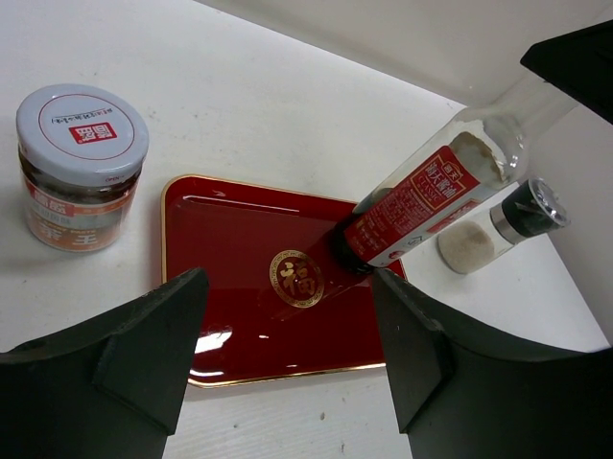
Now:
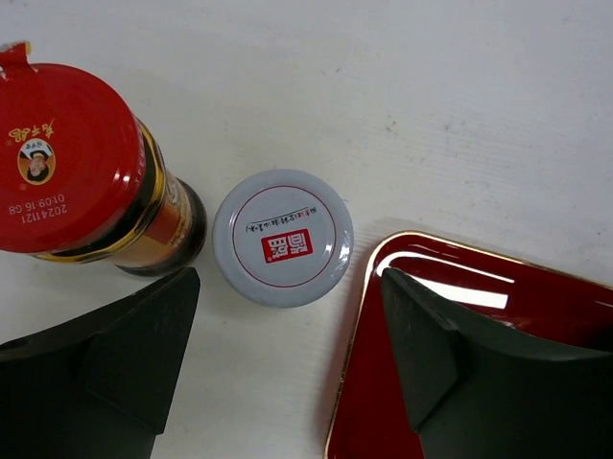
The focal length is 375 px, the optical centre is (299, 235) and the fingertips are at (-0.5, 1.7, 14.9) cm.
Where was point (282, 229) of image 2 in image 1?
[86, 122]
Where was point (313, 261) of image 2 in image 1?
[118, 143]
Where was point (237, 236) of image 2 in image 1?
[44, 124]
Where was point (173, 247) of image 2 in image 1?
out of view
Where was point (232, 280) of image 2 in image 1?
[47, 156]
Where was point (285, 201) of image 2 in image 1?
[84, 104]
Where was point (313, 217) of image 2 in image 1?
[111, 115]
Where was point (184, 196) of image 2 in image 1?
out of view
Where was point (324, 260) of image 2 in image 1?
[127, 143]
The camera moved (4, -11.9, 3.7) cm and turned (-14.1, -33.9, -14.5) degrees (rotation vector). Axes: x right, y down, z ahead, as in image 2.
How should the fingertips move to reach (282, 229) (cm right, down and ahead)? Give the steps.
In image 1: (86, 122)
Lens distortion: small
Without the rotation = (86, 122) rotated by (14.1, 33.9, 14.5) degrees = (362, 7)
Disparity in y = 7 - 229 = -222 px
Pixels from centre = 7 - 235 = -228 px
Depth = (focal length * move down - pixels from centre * move ahead) / disparity = (375 * (-11.9) - (-228) * 3.7) / (-222) = (-4462.5 - (-843.6)) / (-222) = -3618.9 / (-222) = 16.3 cm
Right of the camera = (x - centre x) * depth / focal length = (282 - 299) * 16.3 / 375 = -0.7 cm
Down from the camera = (y - centre y) * depth / focal length = (229 - 235) * 16.3 / 375 = -0.3 cm
Offset = (right, down, depth) - fingertips = (-0.7, -0.3, 16.3) - (-0.5, 1.7, 14.9) = (-0.2, -2.0, 1.4) cm
Between the fingers? no
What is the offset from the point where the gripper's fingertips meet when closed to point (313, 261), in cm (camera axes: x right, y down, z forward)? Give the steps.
In image 1: (118, 143)
Lens distortion: small
Without the rotation = (118, 143) rotated by (14.1, 33.9, 14.5) degrees = (387, 31)
Disparity in y = 31 - 261 = -230 px
Pixels from centre = 31 - 235 = -204 px
Depth = (focal length * move down - pixels from centre * move ahead) / disparity = (375 * (-11.9) - (-204) * 3.7) / (-230) = (-4462.5 - (-754.8)) / (-230) = -3707.7 / (-230) = 16.1 cm
Right of the camera = (x - centre x) * depth / focal length = (313 - 299) * 16.1 / 375 = 0.6 cm
Down from the camera = (y - centre y) * depth / focal length = (261 - 235) * 16.1 / 375 = 1.1 cm
Offset = (right, down, depth) - fingertips = (0.6, 1.1, 16.1) - (-0.5, 1.7, 14.9) = (1.1, -0.6, 1.2) cm
Between the fingers? maybe
